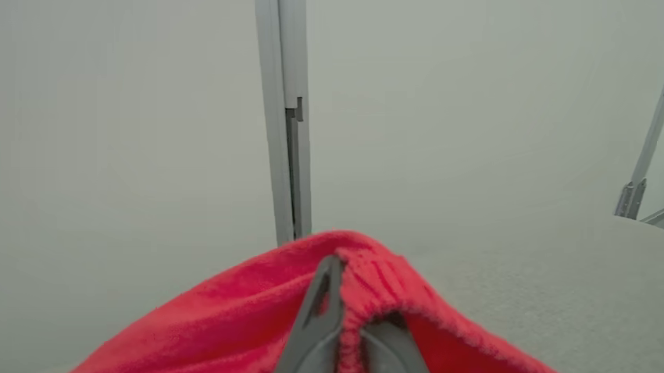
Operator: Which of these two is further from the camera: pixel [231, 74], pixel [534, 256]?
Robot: Pixel [231, 74] is deeper.
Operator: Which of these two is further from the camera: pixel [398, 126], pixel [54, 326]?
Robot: Pixel [398, 126] is deeper.
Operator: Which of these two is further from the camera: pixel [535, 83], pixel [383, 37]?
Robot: Pixel [535, 83] is deeper.
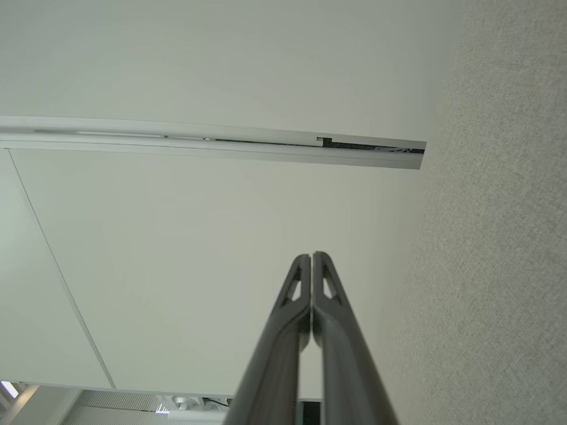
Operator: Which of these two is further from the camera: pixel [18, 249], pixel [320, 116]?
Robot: Pixel [18, 249] is deeper.
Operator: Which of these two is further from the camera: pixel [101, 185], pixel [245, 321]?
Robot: Pixel [245, 321] is deeper.
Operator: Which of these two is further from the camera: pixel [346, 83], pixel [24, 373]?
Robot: Pixel [24, 373] is deeper.
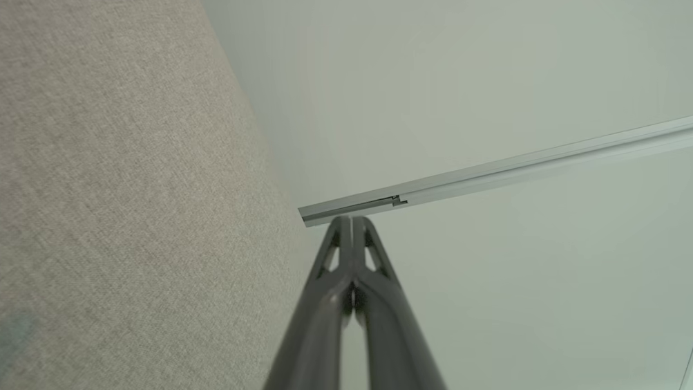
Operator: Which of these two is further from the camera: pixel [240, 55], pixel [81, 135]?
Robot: Pixel [240, 55] is deeper.
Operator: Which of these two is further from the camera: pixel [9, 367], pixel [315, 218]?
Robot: Pixel [315, 218] is deeper.
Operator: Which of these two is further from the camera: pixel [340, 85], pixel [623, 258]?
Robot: Pixel [623, 258] is deeper.
